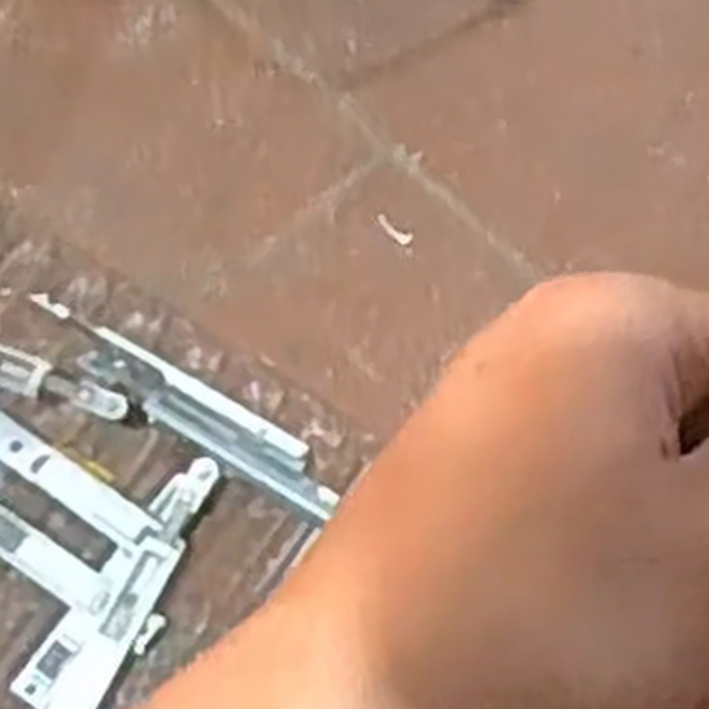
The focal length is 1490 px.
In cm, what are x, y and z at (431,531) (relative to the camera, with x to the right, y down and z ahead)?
(1.3, 3.0, 25.2)

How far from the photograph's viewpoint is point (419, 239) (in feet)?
2.785

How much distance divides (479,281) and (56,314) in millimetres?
232

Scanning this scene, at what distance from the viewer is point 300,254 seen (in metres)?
0.848

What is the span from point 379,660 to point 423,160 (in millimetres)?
649

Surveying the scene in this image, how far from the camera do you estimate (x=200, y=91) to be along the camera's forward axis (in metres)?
0.893

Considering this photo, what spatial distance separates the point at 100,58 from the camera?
2.960 ft

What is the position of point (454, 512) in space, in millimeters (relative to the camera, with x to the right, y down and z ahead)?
(17, 27, 253)

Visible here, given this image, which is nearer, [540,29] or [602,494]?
[602,494]

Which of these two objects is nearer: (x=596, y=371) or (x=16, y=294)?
(x=596, y=371)

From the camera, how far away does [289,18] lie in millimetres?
911

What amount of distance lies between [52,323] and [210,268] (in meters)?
0.091

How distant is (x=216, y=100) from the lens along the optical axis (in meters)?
0.890

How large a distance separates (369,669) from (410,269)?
1.989 ft

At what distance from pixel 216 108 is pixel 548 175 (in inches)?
7.93

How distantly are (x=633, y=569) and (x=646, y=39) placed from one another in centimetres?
69.1

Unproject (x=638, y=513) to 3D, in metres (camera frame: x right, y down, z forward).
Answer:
(0.049, 0.027, 0.255)

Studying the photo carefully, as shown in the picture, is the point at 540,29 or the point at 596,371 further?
the point at 540,29

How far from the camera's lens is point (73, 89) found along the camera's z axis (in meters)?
0.894

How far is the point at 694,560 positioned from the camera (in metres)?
0.259

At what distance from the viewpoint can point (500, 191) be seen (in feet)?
2.811
